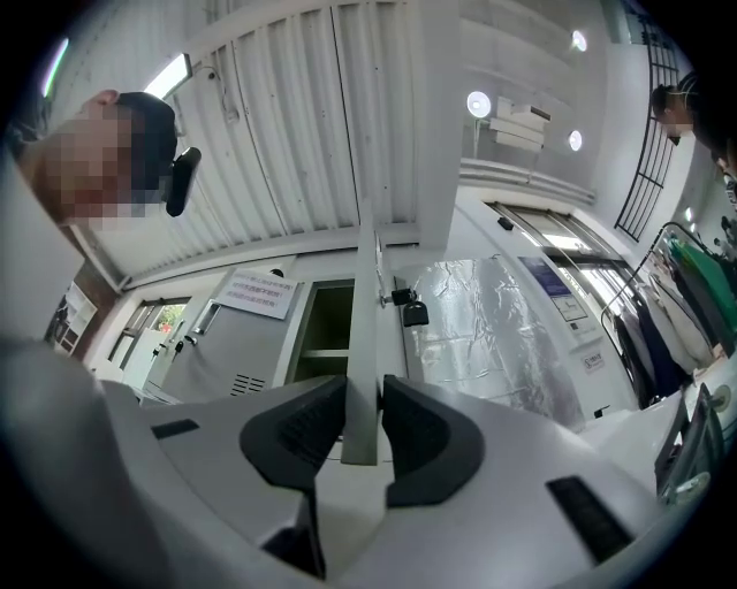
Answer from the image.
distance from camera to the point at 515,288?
roughly 52.7cm

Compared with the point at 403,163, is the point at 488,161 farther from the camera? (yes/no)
yes

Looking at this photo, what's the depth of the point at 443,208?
roughly 118.8cm

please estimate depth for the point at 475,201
roughly 223.6cm

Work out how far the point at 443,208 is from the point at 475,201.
roughly 164.8cm

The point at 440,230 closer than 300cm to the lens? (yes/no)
yes

